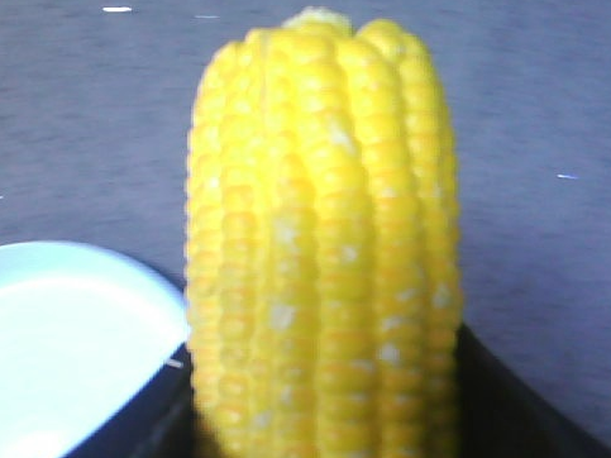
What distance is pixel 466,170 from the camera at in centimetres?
32.2 cm
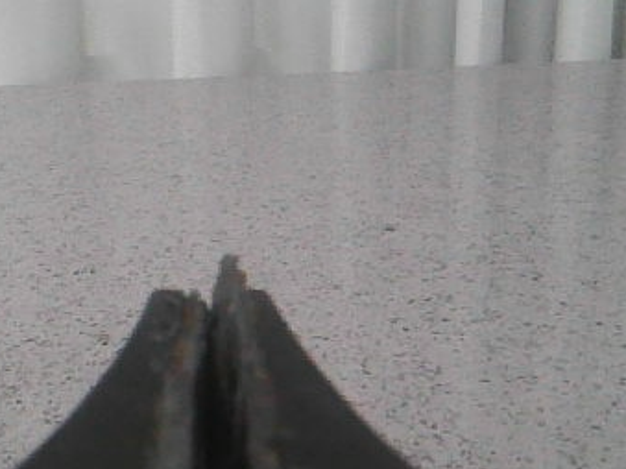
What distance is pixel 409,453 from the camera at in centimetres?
28.4 cm
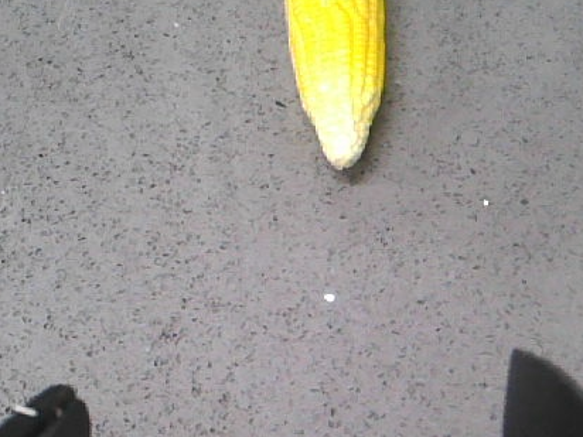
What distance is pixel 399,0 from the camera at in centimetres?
39.7 cm
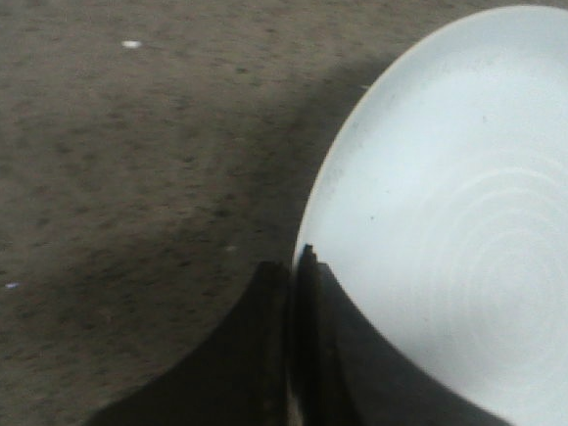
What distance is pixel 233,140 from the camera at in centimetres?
20.9 cm
